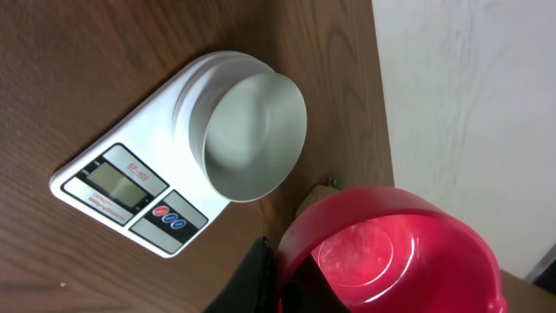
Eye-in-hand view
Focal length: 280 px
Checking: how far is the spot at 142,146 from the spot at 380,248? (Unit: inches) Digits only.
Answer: 8.2
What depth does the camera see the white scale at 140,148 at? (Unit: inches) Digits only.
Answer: 9.4
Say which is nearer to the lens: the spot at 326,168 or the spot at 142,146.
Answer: spot at 142,146
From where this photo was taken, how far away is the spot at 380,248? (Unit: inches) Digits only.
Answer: 4.3
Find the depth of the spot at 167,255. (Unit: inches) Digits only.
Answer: 12.1
